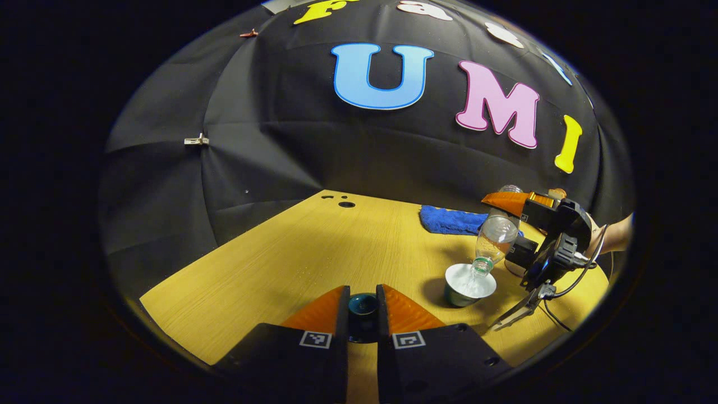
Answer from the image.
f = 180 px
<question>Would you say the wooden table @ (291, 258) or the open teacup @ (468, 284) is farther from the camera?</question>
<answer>The wooden table.</answer>
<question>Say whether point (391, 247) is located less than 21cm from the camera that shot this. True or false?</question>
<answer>False.</answer>
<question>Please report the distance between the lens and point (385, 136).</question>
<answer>53.0cm.</answer>
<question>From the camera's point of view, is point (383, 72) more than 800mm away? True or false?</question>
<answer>False.</answer>
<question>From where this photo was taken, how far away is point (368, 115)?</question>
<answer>50.2cm.</answer>
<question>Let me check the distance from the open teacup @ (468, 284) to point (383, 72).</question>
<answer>63.4cm.</answer>
